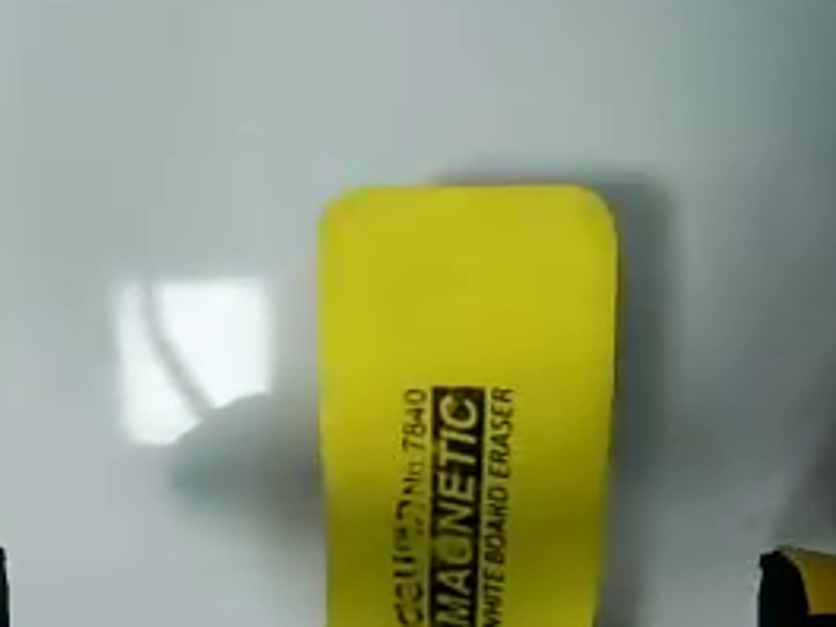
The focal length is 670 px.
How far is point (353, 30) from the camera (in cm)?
13.6
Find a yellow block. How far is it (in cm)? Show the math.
Location: (463, 296)
Opposite edges: (324, 473), (603, 473)
Apparent span = 603 - 324 = 279 px
Real span ~ 4.7 cm
Depth = focal length * real span / apparent span = 670 * 4.7 / 279 = 11.3 cm
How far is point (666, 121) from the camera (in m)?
0.124
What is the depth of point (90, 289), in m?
0.148
